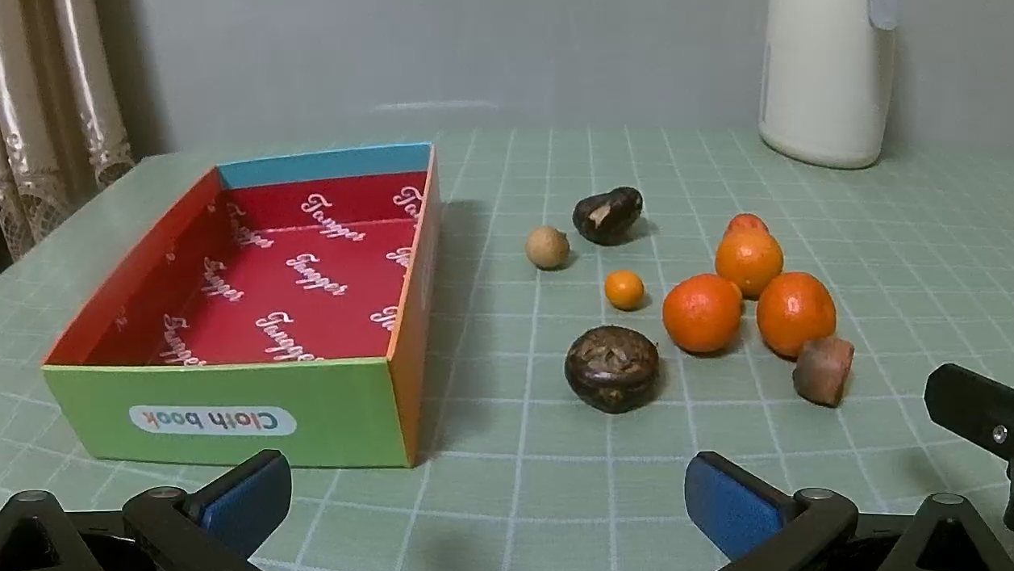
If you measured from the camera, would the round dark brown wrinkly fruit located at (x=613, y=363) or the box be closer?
round dark brown wrinkly fruit
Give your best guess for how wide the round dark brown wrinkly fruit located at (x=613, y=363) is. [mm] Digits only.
42
